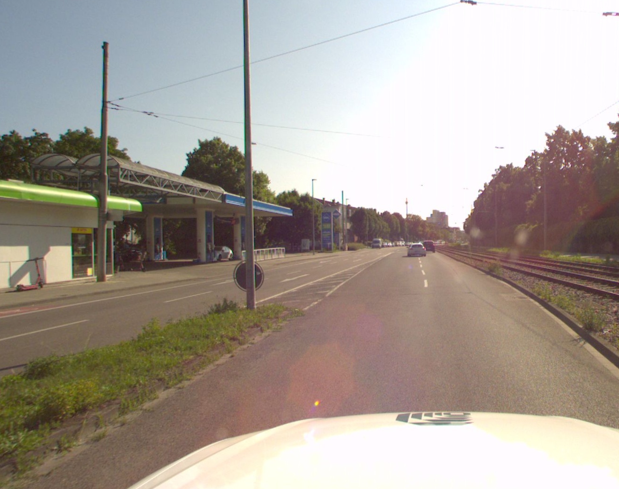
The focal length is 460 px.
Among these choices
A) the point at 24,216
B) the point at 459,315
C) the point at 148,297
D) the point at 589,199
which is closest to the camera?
the point at 459,315

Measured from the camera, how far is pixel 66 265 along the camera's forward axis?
23727 millimetres

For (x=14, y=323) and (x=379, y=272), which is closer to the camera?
(x=14, y=323)

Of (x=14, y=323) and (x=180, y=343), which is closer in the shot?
(x=180, y=343)

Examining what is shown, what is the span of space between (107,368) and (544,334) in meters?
5.84

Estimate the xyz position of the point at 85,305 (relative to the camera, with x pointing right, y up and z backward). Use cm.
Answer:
(-618, -175, -1559)

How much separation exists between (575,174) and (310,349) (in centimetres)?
5184

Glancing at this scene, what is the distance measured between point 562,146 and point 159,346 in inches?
2187

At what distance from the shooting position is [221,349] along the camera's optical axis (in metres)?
6.81

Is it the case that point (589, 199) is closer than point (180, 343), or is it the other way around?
point (180, 343)

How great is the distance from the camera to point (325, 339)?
7389 millimetres

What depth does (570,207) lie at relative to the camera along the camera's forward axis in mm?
46430

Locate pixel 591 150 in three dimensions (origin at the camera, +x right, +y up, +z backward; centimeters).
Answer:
(3080, 1027, -4391)

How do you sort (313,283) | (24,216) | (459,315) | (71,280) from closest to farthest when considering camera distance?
1. (459,315)
2. (313,283)
3. (24,216)
4. (71,280)

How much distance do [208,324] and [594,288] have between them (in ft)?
33.4

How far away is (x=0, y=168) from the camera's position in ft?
173

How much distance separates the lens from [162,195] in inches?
1335

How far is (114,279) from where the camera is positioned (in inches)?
1011

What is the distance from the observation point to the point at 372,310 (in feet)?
33.1

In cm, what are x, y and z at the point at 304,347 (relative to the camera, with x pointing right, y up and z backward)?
(1, -150, -697)

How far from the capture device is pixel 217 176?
6600cm

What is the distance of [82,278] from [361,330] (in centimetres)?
1994

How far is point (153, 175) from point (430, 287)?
19460 millimetres
